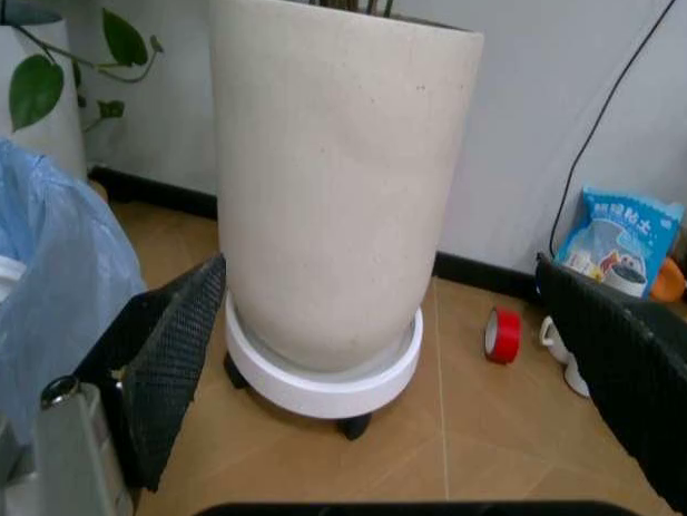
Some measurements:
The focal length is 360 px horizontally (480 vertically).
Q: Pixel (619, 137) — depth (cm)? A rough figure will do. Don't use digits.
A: Eighty-seven centimetres.
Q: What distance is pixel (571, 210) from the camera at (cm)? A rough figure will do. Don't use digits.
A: Ninety-four centimetres.
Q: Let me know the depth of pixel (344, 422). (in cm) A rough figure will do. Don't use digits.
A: Sixty-four centimetres.
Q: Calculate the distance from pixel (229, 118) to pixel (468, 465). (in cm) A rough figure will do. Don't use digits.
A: Fifty-eight centimetres.
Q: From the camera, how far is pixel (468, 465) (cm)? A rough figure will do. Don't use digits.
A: Sixty-four centimetres.
